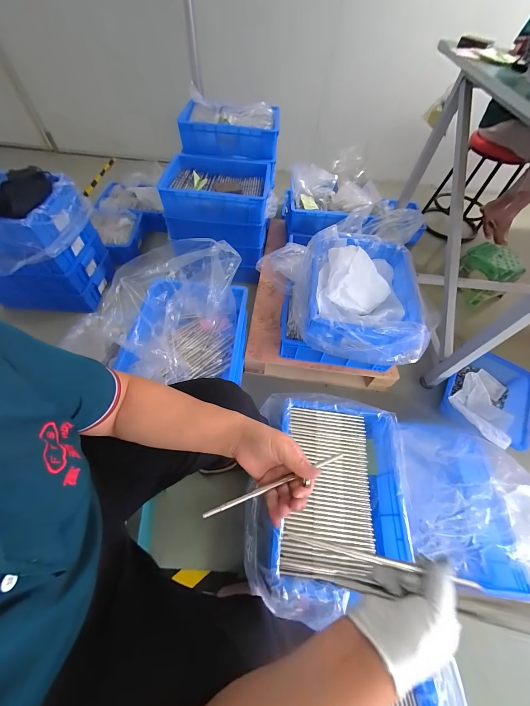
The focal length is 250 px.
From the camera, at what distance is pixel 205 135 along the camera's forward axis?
3.499 ft

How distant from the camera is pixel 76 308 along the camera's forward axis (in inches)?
43.32

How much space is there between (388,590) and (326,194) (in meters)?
1.238

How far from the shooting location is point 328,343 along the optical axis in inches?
28.37

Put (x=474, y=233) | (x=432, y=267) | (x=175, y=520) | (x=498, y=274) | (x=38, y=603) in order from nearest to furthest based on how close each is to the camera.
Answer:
(x=38, y=603) < (x=175, y=520) < (x=498, y=274) < (x=474, y=233) < (x=432, y=267)

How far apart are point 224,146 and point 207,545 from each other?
4.904ft

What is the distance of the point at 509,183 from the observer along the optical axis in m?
1.397

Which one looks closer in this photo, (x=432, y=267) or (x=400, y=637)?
(x=400, y=637)

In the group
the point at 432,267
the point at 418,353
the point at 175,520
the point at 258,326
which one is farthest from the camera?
the point at 432,267

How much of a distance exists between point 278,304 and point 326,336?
40.2 centimetres

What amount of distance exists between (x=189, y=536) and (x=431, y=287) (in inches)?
53.46

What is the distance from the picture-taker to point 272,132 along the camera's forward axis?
99.7 cm

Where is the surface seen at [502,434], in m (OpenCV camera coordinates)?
(0.763, 0.263, 0.812)

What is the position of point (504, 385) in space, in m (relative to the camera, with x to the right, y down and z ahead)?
(0.945, 0.129, 0.994)

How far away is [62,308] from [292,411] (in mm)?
1072

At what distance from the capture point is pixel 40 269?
3.114 ft

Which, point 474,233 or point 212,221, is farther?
point 474,233

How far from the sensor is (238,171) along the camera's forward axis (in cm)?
111.0

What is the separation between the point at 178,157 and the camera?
1.106m

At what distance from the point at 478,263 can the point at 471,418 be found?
804 mm

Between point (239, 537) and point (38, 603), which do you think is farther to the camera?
point (239, 537)

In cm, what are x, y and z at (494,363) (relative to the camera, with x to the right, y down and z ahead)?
(92.3, 4.1, 101.3)

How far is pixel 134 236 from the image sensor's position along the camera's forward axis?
1.436m
